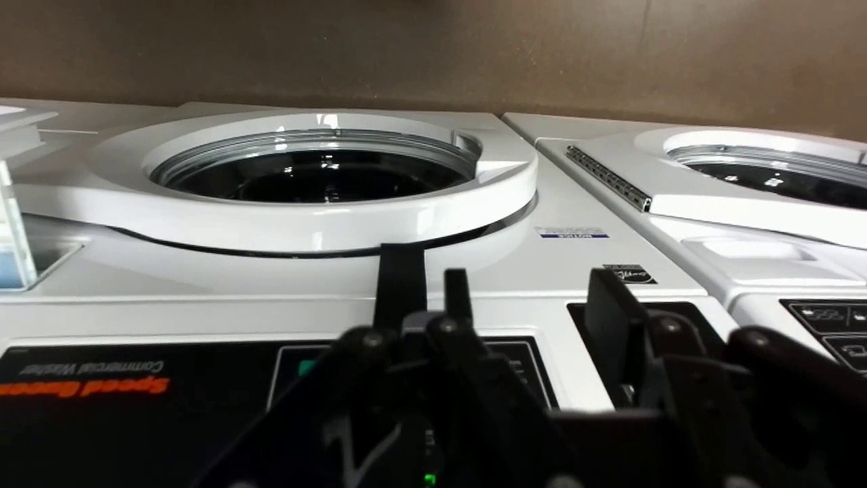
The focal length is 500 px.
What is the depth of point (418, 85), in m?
1.068
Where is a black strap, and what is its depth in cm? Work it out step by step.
Location: (402, 283)
Opposite edges: (377, 285), (426, 290)
Size in pixels = sqrt((426 - 377)^2 + (290 - 285)^2) = 49 px
Real size ≈ 3.8 cm
Depth = focal length * real size / size in pixels = 500 * 3.8 / 49 = 38.8 cm
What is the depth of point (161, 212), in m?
0.423
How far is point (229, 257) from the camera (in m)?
0.419
